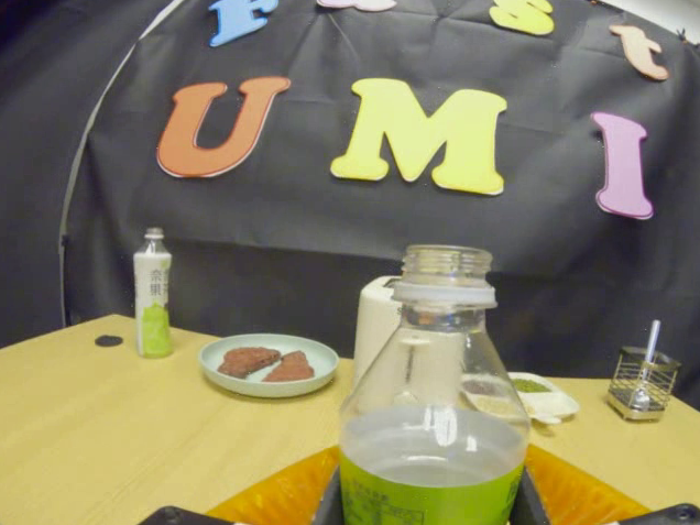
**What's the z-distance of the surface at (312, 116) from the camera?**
69.6 cm.

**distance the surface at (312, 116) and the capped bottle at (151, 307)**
roughly 52.4 cm

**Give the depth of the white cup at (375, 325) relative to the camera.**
36.2 cm or so.

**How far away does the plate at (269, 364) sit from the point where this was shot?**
Looks like 49.3 cm.

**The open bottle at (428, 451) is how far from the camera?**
Somewhere near 8.3 cm.

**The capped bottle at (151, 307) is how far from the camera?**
Looks like 47.0 cm.

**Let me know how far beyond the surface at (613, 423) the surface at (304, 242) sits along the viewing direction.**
Just about 33.6 cm.

